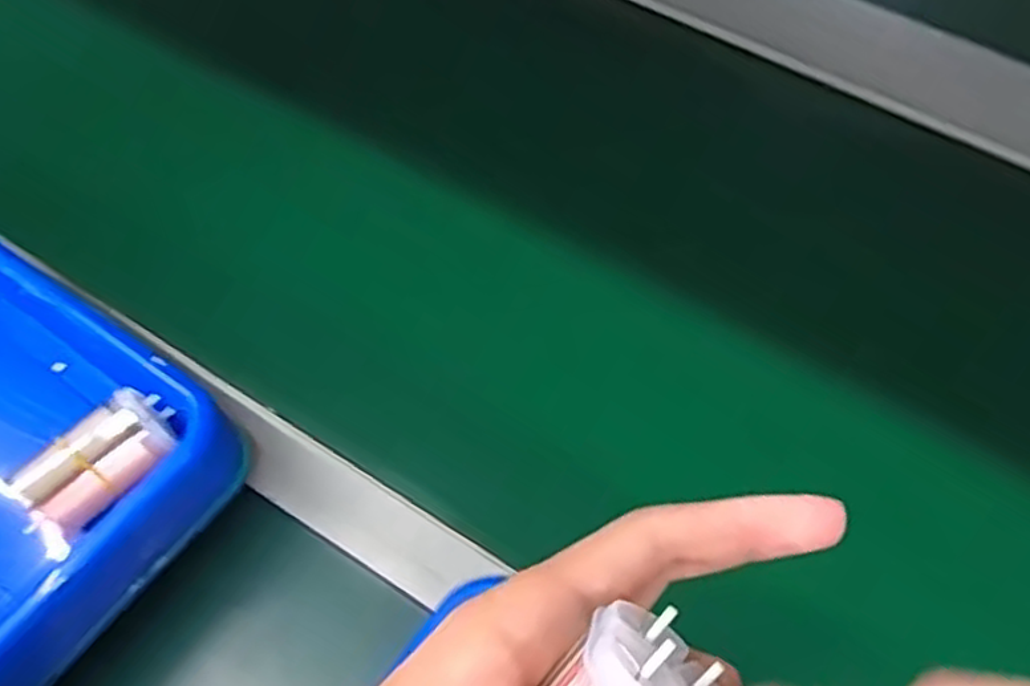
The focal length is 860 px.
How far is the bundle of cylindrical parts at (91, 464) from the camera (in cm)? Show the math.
Endpoints: (34, 514), (155, 409)
Real size ≈ 7.3 cm
Size in pixels = √((155 - 34)² + (514 - 409)²) = 160 px
Distance from the camera = focal length × real size / size in pixels = 860 × 7.3 / 160 = 39.2 cm
